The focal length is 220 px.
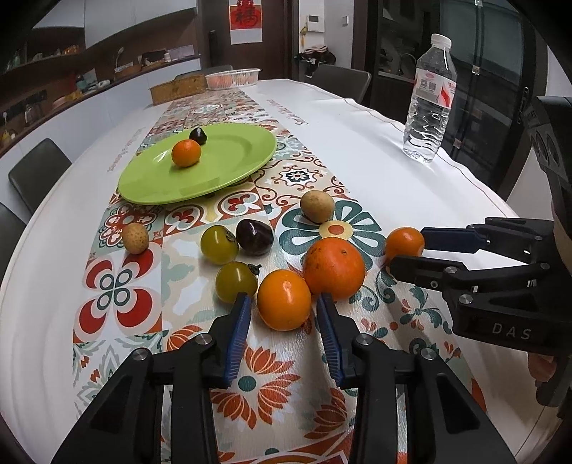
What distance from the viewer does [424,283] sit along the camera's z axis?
0.353ft

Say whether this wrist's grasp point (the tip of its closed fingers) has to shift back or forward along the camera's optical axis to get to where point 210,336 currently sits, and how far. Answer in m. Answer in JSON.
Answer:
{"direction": "back", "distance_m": 0.054}

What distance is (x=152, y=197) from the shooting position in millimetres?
194

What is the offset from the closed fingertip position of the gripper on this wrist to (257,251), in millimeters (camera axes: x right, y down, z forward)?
(-18, -28, 26)

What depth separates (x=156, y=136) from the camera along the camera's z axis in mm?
386

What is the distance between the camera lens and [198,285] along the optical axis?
0.486ft

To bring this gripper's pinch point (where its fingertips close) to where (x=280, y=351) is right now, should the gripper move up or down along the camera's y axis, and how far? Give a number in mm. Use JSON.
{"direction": "down", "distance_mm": 29}

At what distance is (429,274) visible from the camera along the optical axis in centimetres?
10.5

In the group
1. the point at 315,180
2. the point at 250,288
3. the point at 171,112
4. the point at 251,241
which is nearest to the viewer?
the point at 250,288

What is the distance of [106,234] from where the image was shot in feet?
0.609

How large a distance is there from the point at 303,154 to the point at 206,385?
0.283 m

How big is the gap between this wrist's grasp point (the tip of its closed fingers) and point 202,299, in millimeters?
56

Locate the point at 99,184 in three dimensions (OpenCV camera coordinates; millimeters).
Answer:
(-312, -98, 266)

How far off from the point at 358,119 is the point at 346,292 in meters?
0.443

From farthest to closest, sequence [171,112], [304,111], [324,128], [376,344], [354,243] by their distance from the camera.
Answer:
[171,112]
[304,111]
[324,128]
[354,243]
[376,344]

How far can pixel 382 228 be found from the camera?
0.185 m

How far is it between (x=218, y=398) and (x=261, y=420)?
0.089 ft

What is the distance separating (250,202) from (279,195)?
0.030 m

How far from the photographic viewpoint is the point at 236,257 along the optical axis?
164mm

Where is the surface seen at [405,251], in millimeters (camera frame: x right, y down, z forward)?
(87, 7, 141)

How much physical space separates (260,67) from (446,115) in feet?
7.642

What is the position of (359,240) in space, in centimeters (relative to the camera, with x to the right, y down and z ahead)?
(6.3, -0.2, 17.5)

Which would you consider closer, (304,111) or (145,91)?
(304,111)

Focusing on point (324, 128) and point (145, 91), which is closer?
point (324, 128)

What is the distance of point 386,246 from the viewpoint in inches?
6.04

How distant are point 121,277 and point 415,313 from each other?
23.6cm

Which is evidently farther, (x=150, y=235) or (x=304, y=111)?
(x=304, y=111)
